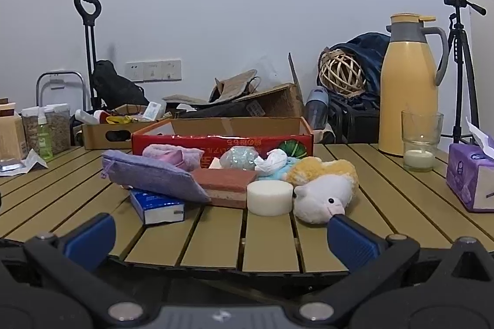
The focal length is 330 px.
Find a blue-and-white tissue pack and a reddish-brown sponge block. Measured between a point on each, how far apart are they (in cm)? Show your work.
Blue-and-white tissue pack: pixel (156, 208), depth: about 37.5 cm
Reddish-brown sponge block: pixel (228, 181), depth: about 44.8 cm
Offset in the image plane: about 9.0 cm
Depth offset = 44.8 - 37.5 = 7.3 cm
Straight-line distance = sqrt(offset in the image plane^2 + depth offset^2) = sqrt(9.0^2 + 7.3^2) = 11.6 cm
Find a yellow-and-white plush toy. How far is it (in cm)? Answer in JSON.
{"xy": [324, 189], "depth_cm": 36.4}
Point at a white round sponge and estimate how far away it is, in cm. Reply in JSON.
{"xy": [269, 197], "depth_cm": 40.0}
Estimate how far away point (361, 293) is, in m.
0.061
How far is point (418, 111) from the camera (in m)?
0.535
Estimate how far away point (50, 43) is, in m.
1.388
